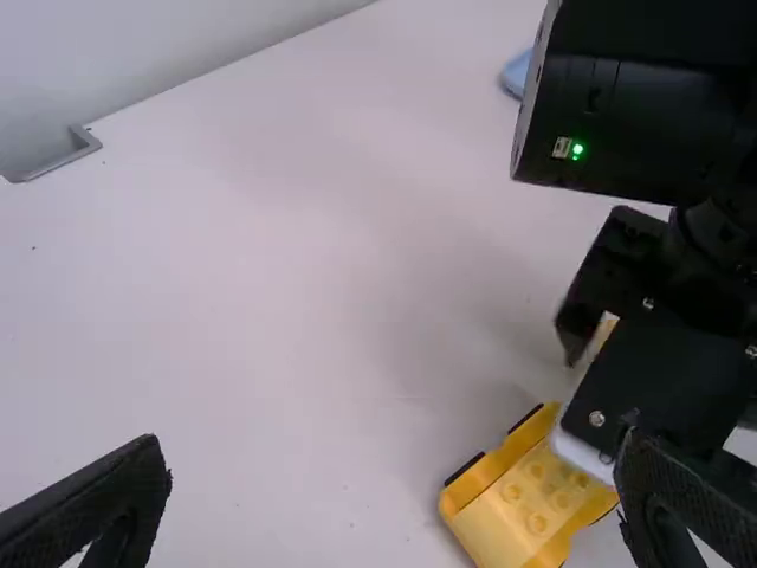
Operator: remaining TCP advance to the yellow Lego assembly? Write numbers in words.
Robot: Three inches.
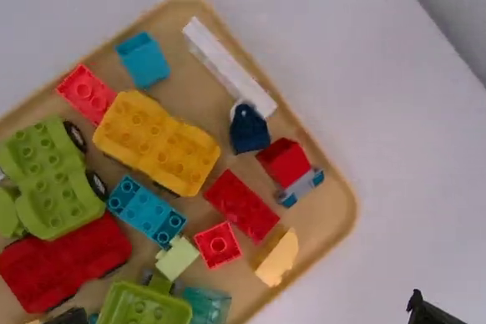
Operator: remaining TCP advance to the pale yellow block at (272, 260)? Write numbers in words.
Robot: Six inches.
